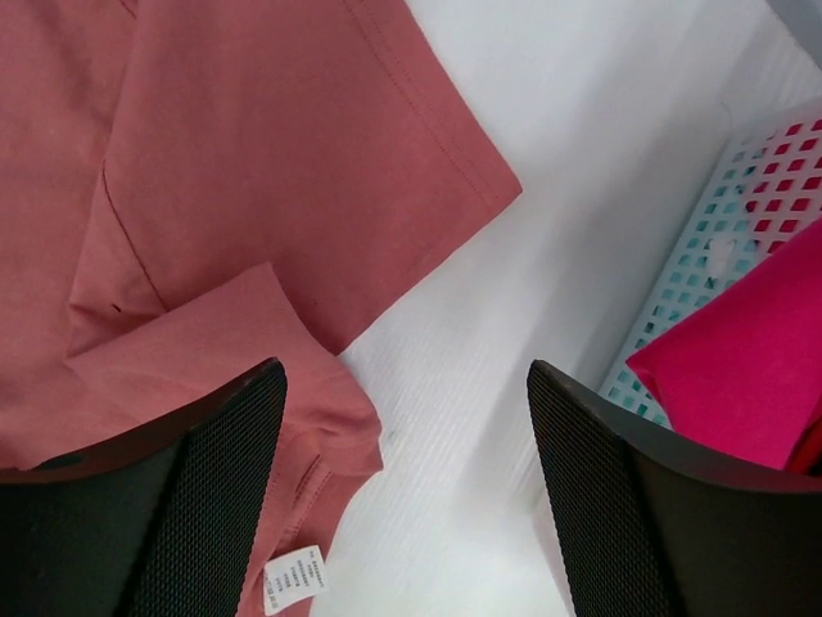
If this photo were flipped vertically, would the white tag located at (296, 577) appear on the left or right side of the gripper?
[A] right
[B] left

B

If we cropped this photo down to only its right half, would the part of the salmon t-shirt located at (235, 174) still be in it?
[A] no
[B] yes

A

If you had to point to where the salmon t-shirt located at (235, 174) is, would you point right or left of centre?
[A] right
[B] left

B

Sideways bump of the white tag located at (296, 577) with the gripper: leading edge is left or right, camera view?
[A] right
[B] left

B

